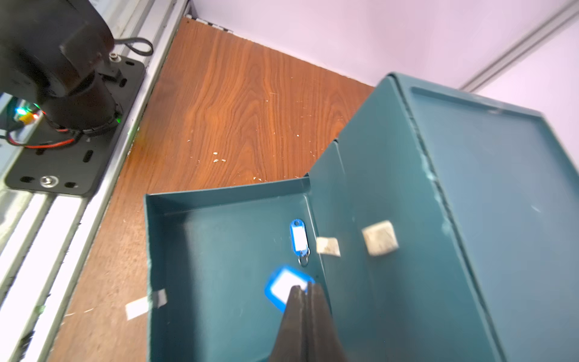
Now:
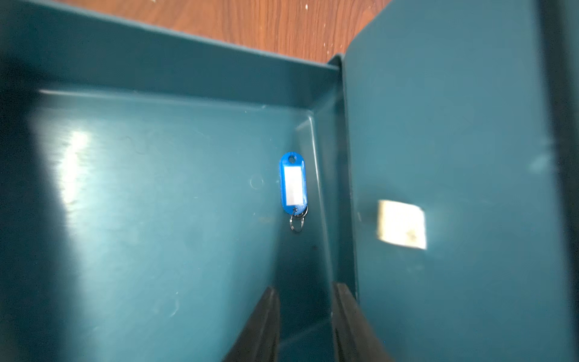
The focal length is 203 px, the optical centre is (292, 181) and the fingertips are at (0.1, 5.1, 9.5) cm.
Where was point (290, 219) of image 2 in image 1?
[299, 259]
